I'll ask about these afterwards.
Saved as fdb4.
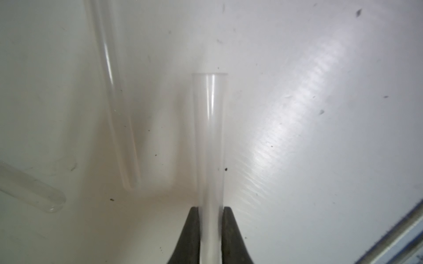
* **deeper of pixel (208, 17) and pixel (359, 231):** pixel (359, 231)
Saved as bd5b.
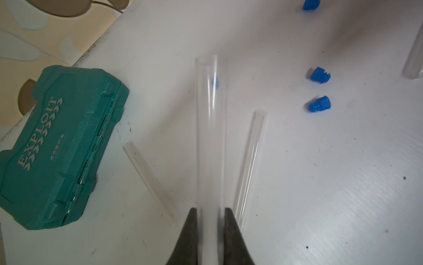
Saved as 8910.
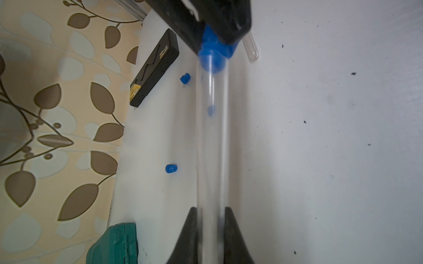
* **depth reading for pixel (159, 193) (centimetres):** 31.4
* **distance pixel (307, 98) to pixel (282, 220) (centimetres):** 12.7
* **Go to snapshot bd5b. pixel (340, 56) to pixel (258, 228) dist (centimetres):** 24.2
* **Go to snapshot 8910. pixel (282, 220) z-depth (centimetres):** 15.6
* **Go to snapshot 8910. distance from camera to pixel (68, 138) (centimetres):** 46.7
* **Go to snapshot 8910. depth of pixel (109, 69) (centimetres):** 58.3
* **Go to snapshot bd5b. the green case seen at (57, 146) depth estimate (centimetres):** 22.5
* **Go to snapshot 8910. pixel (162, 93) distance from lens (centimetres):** 40.1
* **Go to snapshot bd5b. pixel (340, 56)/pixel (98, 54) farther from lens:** pixel (98, 54)
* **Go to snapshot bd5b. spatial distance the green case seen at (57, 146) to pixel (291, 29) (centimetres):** 40.5
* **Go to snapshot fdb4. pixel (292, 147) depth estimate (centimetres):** 10.9
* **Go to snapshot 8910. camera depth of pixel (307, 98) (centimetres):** 16.4
